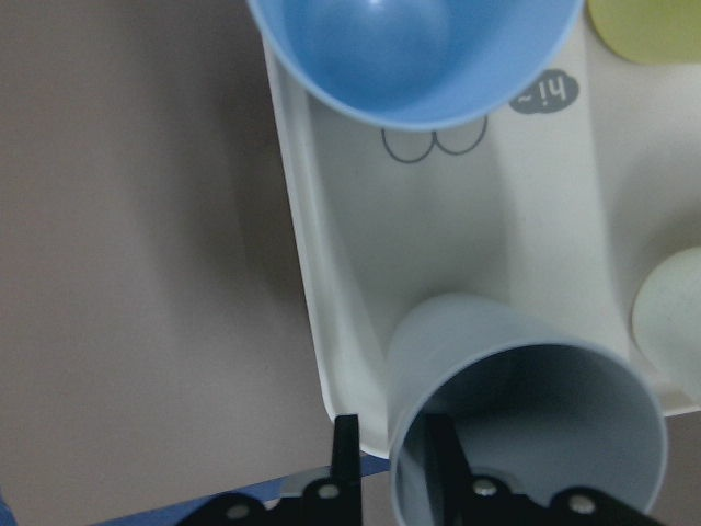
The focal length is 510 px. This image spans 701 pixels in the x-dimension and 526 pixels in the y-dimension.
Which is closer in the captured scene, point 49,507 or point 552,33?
point 552,33

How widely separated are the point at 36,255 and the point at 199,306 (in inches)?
2.54

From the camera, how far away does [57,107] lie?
7.31 inches

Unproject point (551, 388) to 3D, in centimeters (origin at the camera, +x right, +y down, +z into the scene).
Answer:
(7.2, 4.5, 18.4)

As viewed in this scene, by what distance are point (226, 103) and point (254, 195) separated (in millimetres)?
35

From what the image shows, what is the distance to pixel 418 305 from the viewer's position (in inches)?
8.33

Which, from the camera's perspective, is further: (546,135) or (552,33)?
(546,135)

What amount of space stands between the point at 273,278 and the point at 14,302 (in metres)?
0.102

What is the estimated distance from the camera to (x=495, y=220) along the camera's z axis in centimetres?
20.7

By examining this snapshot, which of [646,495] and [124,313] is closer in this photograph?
[646,495]

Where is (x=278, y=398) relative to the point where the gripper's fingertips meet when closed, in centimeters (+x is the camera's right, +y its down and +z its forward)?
(-4.4, -0.1, 5.6)

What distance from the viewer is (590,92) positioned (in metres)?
0.199

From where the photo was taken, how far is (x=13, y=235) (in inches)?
7.64

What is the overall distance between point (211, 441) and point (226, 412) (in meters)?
0.015

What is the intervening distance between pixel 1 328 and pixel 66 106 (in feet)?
0.300

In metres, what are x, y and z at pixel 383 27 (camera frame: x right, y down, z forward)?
(0.011, -0.087, 0.185)

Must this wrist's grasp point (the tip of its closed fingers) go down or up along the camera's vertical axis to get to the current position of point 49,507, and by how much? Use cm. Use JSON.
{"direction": "down", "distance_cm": 4.8}

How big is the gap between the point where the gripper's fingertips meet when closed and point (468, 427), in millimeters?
55

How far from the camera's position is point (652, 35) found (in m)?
0.161

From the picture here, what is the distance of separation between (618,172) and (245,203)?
151 mm

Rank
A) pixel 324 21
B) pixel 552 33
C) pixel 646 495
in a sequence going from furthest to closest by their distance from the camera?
pixel 324 21 → pixel 646 495 → pixel 552 33

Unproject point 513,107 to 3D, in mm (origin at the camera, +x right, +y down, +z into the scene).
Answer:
(62, -61, 198)

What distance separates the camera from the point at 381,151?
19.8 centimetres

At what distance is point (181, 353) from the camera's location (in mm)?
209

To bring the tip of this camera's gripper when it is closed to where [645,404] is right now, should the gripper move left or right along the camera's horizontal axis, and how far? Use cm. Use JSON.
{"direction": "right", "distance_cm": 7.0}

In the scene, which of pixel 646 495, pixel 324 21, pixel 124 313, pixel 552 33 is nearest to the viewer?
pixel 552 33

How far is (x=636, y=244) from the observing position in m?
0.213
